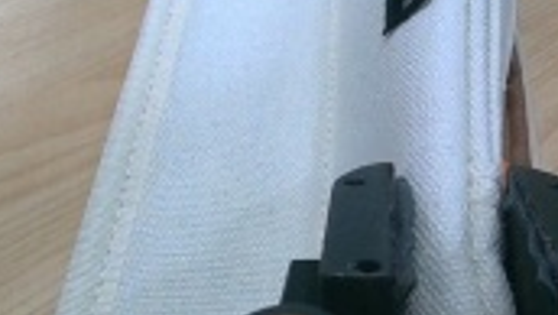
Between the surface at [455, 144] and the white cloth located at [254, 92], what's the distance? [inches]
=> roughly 3.8 inches
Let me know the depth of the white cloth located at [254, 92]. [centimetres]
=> The depth is 20.9 centimetres.
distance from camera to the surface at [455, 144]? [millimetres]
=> Its depth is about 120 millimetres.
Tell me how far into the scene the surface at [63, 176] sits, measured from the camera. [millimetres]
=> Roughly 200 millimetres.
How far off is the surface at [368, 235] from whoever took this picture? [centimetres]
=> About 9.1 centimetres from the camera.
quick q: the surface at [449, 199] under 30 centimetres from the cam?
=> Yes.
